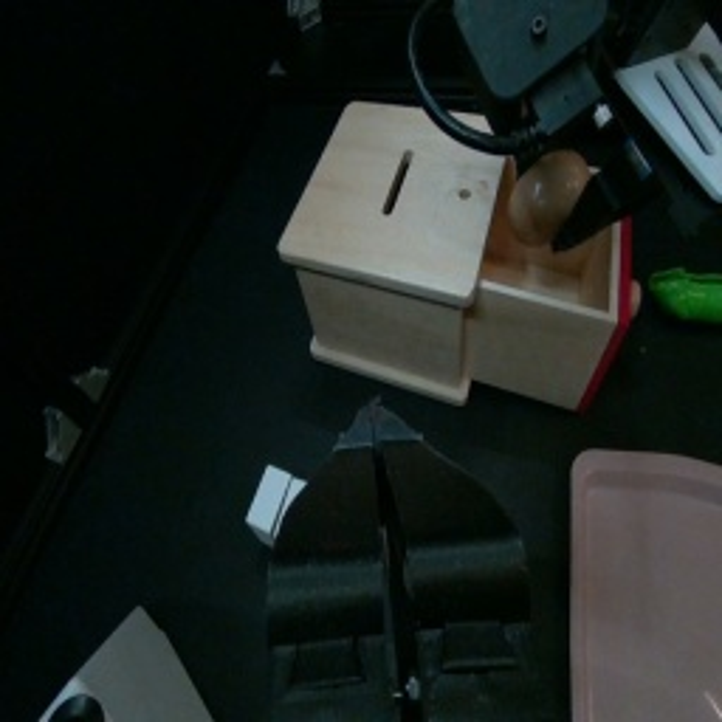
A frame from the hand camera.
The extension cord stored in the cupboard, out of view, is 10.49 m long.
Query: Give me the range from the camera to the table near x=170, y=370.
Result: 0.504 metres
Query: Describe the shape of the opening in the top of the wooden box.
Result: It is a long, narrow slot with rounded ends.
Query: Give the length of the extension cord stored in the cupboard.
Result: The extension cord is 10.49 m long.
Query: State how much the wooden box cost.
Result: Can't tell from the photo.
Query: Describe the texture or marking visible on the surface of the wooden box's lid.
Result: Faint, light wood grain
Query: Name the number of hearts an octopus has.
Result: Three hearts
